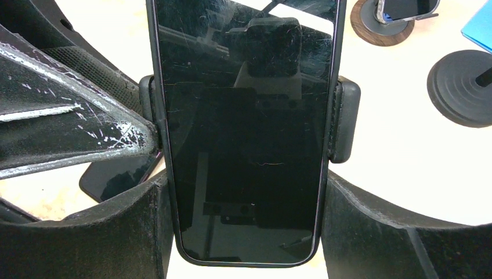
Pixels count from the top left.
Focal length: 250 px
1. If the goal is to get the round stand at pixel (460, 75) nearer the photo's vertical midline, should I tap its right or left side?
right
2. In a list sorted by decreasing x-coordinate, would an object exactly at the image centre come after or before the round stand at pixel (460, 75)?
after
